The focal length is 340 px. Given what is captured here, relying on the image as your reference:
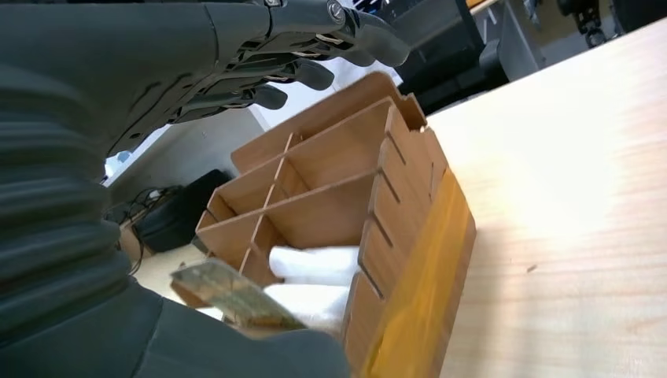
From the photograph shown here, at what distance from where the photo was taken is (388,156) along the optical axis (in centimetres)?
18.4

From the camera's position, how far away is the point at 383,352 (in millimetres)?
153

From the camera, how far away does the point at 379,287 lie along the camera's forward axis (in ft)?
0.523
